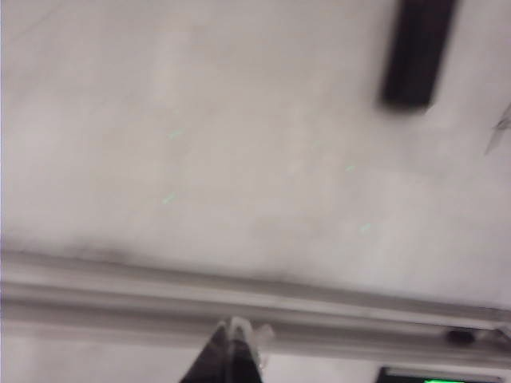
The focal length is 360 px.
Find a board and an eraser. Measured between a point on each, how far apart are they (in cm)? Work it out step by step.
Board: pixel (240, 144), depth ~ 37.3 cm
Eraser: pixel (417, 51), depth ~ 37.4 cm
Offset across the image ~ 20.5 cm
Depth offset = 37.4 - 37.3 = 0.1 cm
Distance = sqrt(offset across the image**2 + depth offset**2) = sqrt(20.5**2 + 0.1**2) = 20.5 cm
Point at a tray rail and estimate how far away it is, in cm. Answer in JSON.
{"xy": [240, 299], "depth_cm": 44.5}
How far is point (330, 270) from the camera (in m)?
0.456
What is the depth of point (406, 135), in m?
0.406
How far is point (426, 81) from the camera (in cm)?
38.5
